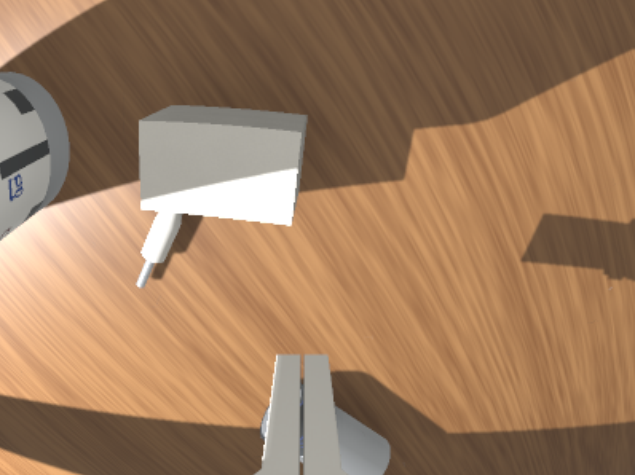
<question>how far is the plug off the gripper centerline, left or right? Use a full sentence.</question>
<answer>Measured sideways from the fingers, the position of the plug is 2.2 inches left.</answer>
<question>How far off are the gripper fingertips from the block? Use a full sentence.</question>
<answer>The gap from the gripper tips to the block is around 2.7 inches.</answer>
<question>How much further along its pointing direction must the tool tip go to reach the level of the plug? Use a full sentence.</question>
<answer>Ignoring sideways offset, the plug is ahead of the fingertips along the tool axis by 2.6 inches.</answer>
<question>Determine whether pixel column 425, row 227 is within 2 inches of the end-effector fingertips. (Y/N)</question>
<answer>N</answer>
